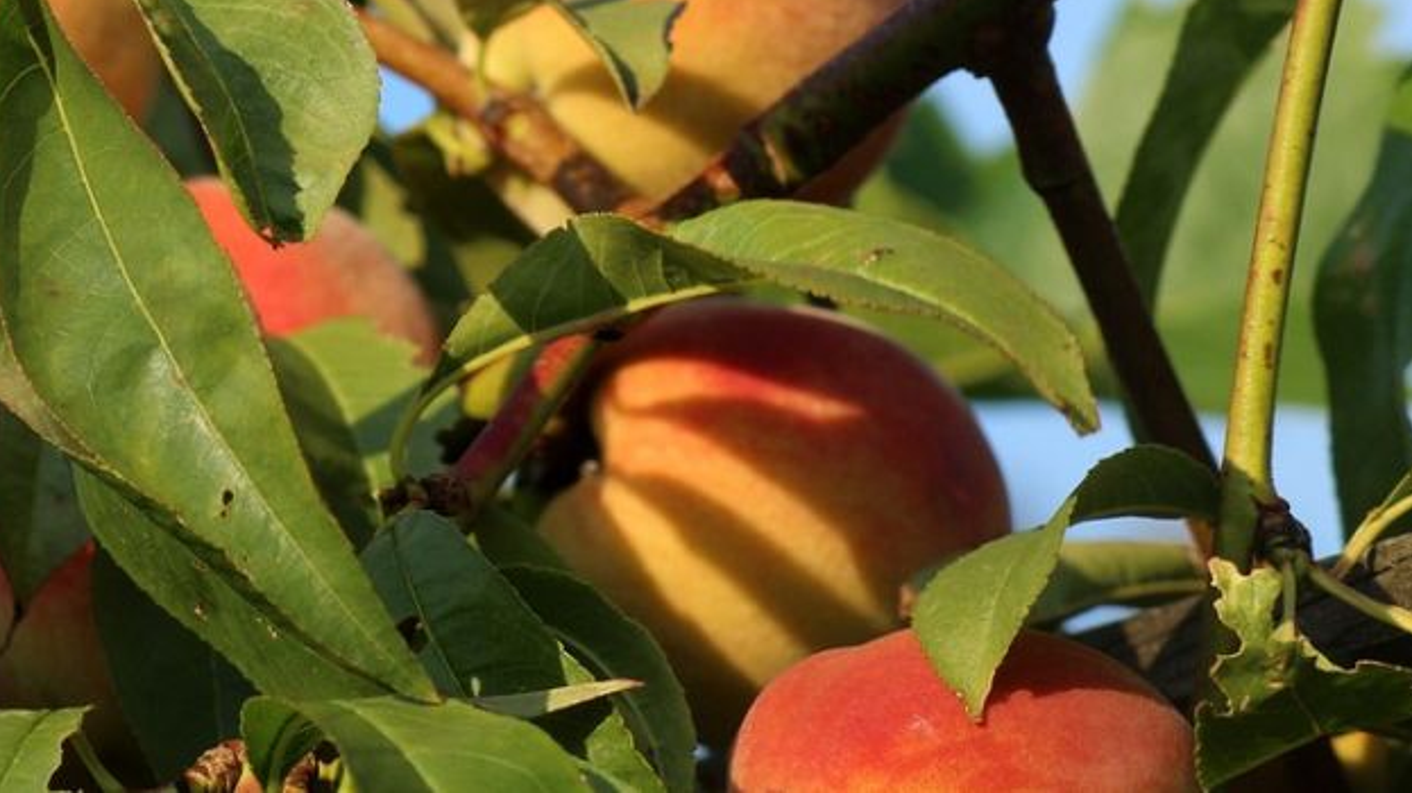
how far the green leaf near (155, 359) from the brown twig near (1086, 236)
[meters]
0.197 meters

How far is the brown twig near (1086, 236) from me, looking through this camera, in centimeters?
66.4 centimeters

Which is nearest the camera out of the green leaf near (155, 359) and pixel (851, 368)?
the green leaf near (155, 359)

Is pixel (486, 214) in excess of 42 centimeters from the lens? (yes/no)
yes

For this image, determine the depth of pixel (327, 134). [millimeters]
533 millimeters

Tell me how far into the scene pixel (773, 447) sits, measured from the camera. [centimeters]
68.8 centimeters

